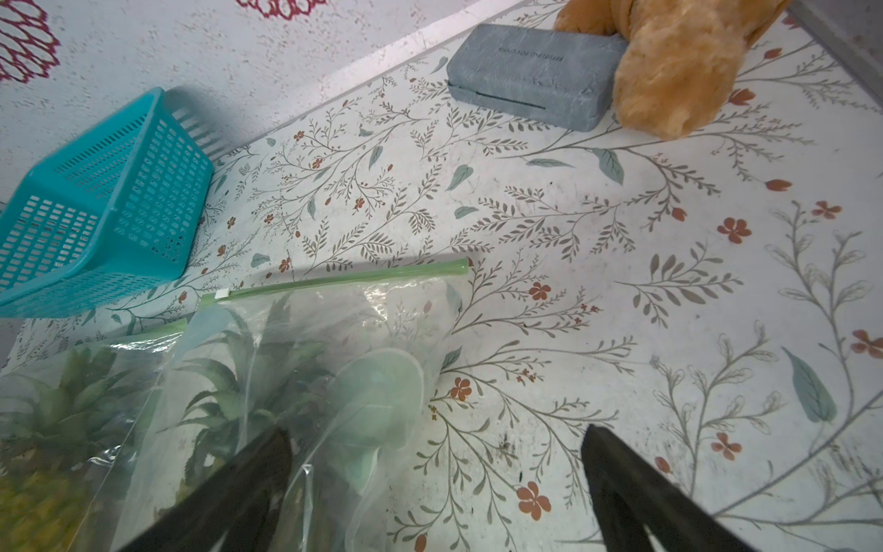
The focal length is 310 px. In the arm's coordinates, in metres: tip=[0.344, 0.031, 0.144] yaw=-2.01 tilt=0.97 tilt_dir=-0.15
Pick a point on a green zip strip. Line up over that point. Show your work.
Green zip strip: at (452, 267)
Going straight down, the gripper lands at: (515, 440)
Error right in the picture ~ -0.034 m
Error up in the picture ~ 0.115 m
Picture right, in the arm's axes = (cos(yaw), sin(yaw)) = (cos(-2.01), sin(-2.01)) = (-0.425, -0.905)
Picture up, in the arm's axes = (-sin(yaw), cos(yaw)) = (0.905, -0.425)
Move = error right * picture right + error up * picture up = -0.034 * (-0.425, -0.905) + 0.115 * (0.905, -0.425) = (0.119, -0.018) m
New position = tip + move = (0.344, 0.031) + (0.119, -0.018) = (0.463, 0.013) m
Distance to move = sqrt(0.119**2 + (-0.018)**2) = 0.120 m
Lined up before the move (within 0.02 m)? 0.120 >= 0.02, so no
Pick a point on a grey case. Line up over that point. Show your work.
Grey case: at (541, 75)
Going straight down, the gripper lands at: (515, 440)
Error right in the picture ~ 0.055 m
Error up in the picture ~ 0.266 m
Picture right, in the arm's axes = (cos(yaw), sin(yaw)) = (cos(-2.01), sin(-2.01)) = (-0.425, -0.905)
Picture up, in the arm's axes = (-sin(yaw), cos(yaw)) = (0.905, -0.425)
Move = error right * picture right + error up * picture up = 0.055 * (-0.425, -0.905) + 0.266 * (0.905, -0.425) = (0.217, -0.163) m
New position = tip + move = (0.344, 0.031) + (0.217, -0.163) = (0.561, -0.132) m
Distance to move = sqrt(0.217**2 + (-0.163)**2) = 0.271 m
Lined up before the move (within 0.02 m)? 0.271 >= 0.02, so no
